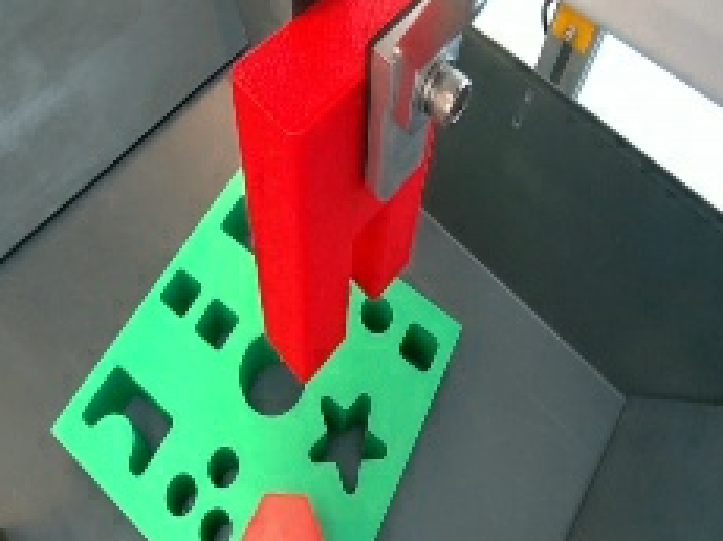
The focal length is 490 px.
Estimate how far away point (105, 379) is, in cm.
37.7
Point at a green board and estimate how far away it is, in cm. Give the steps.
Position in the image: (190, 413)
Edges: (129, 323), (387, 503)
Span in the image = sqrt((387 - 129)**2 + (503 - 323)**2) = 315 px
True span ~ 22.7 cm
Depth = focal length * true span / span in the image = 490 * 22.7 / 315 = 35.3 cm
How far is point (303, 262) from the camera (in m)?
0.148
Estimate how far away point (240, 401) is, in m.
0.372
